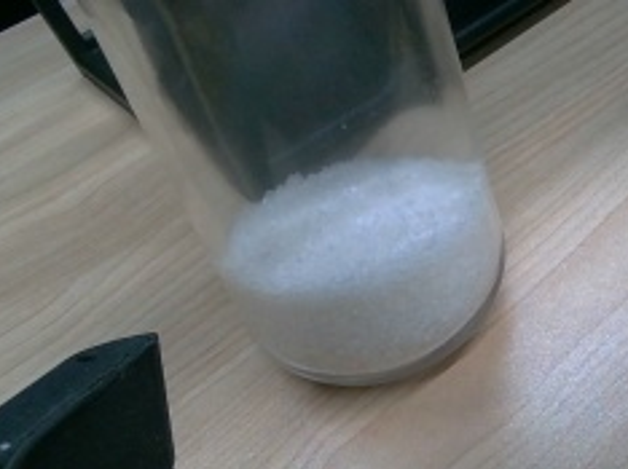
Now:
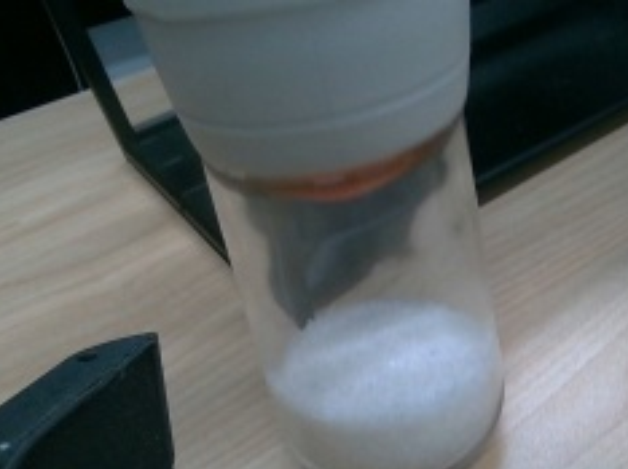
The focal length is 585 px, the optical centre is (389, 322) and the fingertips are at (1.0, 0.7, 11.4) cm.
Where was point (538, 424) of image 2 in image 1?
[551, 290]
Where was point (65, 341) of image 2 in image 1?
[22, 266]
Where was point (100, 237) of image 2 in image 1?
[57, 155]
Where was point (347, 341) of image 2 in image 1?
[307, 204]
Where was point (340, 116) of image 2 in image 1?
out of view
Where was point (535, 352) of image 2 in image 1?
[544, 212]
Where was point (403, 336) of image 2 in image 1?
[373, 190]
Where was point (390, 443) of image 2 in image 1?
[367, 318]
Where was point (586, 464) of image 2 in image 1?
[612, 329]
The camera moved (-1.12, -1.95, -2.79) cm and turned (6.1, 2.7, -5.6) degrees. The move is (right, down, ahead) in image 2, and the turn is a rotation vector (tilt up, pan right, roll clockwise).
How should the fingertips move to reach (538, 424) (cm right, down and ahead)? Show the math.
In image 1: (551, 290)
Lens distortion: small
Without the rotation = (551, 290) rotated by (-6.1, -2.7, 5.6) degrees = (521, 367)
Disparity in y = 367 - 424 = -57 px
Pixels from centre = 367 - 322 = 45 px
Depth = (focal length × move down - pixels from centre × move ahead) / disparity = (585 × (-1.95) - 45 × (-2.79)) / (-57) = (-1140.75 - (-125.55)) / (-57) = -1015.2 / (-57) = 17.8 cm
Right of the camera = (x - centre x) × depth / focal length = (538 - 389) × 17.8 / 585 = 4.5 cm
Down from the camera = (y - centre y) × depth / focal length = (424 - 322) × 17.8 / 585 = 3.1 cm
Offset = (right, down, depth) - fingertips = (4.5, 3.1, 17.8) - (1.0, 0.7, 11.4) = (3.5, 2.4, 6.4) cm
Would the fingertips close on that exact spot? no
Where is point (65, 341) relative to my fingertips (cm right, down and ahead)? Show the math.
In image 1: (22, 266)
Lens distortion: small
Without the rotation = (22, 266) rotated by (-6.1, -2.7, 5.6) degrees = (-10, 290)
Disparity in x = -10 - 65 = -75 px
Pixels from centre = -10 - 389 = -399 px
Depth = (focal length × move right - pixels from centre × move ahead) / disparity = (585 × (-1.12) - (-399) × (-2.79)) / (-75) = (-655.2 - 1113.21) / (-75) = -1768.41 / (-75) = 23.6 cm
Right of the camera = (x - centre x) × depth / focal length = (65 - 389) × 23.6 / 585 = -13.1 cm
Down from the camera = (y - centre y) × depth / focal length = (341 - 322) × 23.6 / 585 = 0.8 cm
Offset = (right, down, depth) - fingertips = (-13.1, 0.8, 23.6) - (1.0, 0.7, 11.4) = (-14.1, 0.1, 12.2) cm
Would the fingertips close on that exact spot? no
